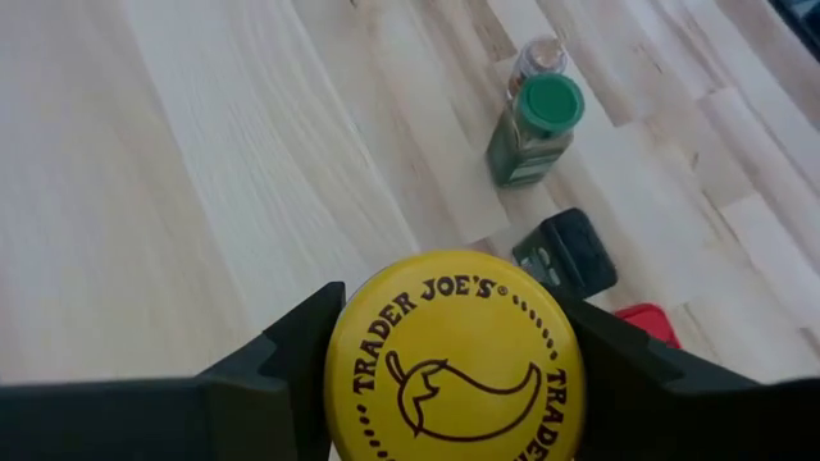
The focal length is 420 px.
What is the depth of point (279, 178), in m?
0.213
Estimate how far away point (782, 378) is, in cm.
33.3
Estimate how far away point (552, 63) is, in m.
0.343
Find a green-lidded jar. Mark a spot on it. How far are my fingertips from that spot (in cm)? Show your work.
Where the fingertips would meet: pixel (451, 306), depth ≈ 11.0 cm
Green-lidded jar: pixel (542, 115), depth ≈ 27.3 cm
Ahead = object depth − fingertip depth = 27.3 − 11.0 = 16.3 cm
Right of the fingertips ≈ 7.6 cm
Down from the fingertips ≈ -9.7 cm
Distance = √(ahead² + right² + down²) = √(16.3² + 7.6² + (-9.7)²) = 20.4 cm
